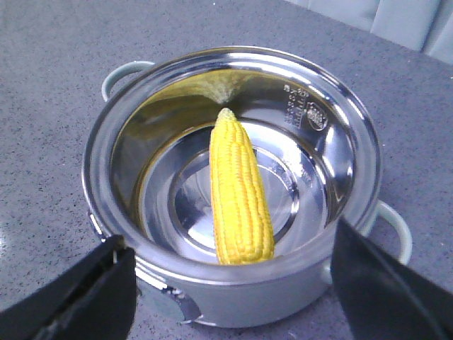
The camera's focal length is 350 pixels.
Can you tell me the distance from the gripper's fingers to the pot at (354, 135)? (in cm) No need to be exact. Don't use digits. Twenty-one centimetres
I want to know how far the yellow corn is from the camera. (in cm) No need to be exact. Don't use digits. Thirty centimetres
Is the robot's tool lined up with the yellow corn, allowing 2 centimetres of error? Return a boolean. False
